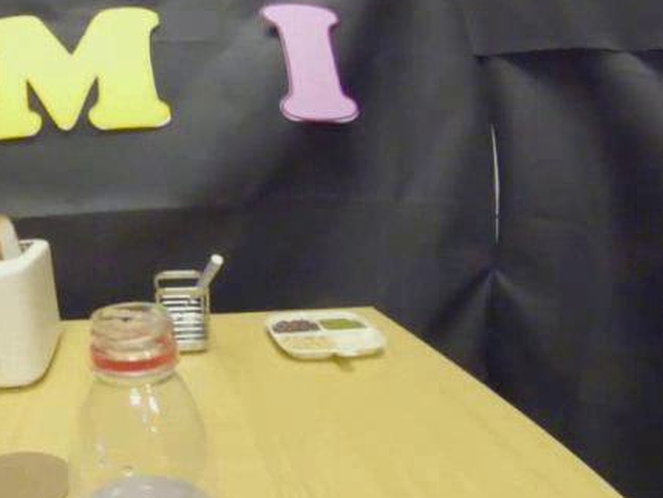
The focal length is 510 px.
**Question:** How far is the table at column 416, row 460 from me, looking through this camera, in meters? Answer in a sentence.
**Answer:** I'd say 0.446m.

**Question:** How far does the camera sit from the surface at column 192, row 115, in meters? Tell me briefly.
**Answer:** 0.863m, roughly.

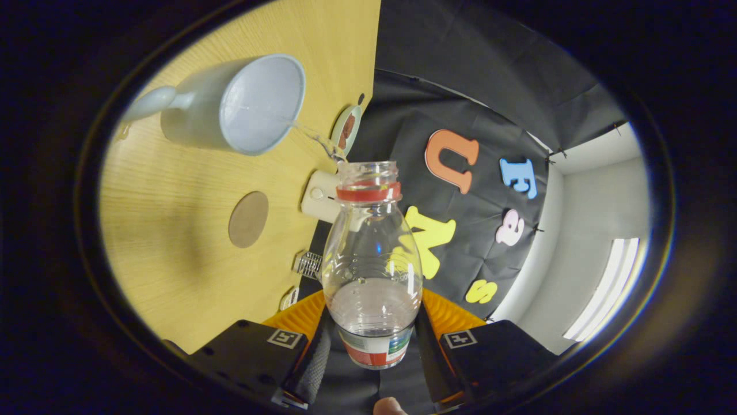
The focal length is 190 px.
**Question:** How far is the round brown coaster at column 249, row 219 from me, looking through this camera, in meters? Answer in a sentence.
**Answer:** I'd say 0.289m.

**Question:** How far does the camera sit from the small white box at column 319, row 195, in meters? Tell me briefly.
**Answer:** 0.434m, roughly.

